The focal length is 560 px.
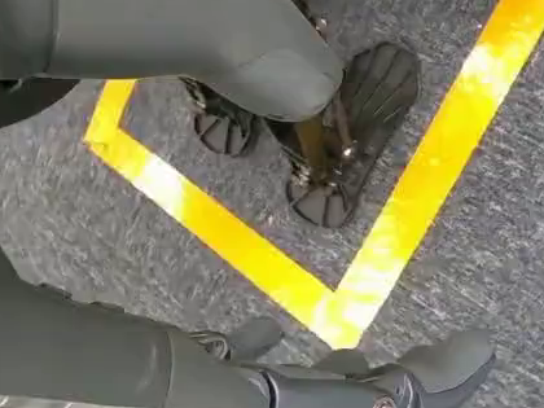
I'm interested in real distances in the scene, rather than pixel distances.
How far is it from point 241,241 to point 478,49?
15.98 inches

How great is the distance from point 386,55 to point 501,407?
1.440ft

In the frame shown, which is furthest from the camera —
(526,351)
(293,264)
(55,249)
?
(55,249)

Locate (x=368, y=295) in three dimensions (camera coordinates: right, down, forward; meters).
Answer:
(0.122, 0.115, 0.694)

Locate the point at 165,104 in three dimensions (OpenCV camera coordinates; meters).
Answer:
(-0.162, -0.155, 0.901)

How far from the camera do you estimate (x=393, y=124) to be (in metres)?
0.681

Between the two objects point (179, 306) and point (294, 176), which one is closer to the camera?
point (294, 176)

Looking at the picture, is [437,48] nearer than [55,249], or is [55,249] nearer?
[437,48]

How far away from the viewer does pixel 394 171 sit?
0.681m

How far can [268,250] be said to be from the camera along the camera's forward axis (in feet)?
2.564

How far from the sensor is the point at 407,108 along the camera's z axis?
2.204 feet

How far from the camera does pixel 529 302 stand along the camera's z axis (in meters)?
0.587

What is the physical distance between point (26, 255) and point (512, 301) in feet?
2.759

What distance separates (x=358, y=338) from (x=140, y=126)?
489 millimetres

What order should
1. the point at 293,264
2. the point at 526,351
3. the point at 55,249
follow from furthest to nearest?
the point at 55,249, the point at 293,264, the point at 526,351

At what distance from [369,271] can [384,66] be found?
256 mm

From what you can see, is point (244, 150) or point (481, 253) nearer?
point (481, 253)

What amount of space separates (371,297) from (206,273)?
263 mm

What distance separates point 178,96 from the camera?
891mm

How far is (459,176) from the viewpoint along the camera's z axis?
638 millimetres

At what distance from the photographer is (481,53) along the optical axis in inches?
24.80

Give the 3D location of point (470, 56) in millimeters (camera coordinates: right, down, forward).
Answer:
(234, -174, 638)

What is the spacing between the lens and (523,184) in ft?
1.957
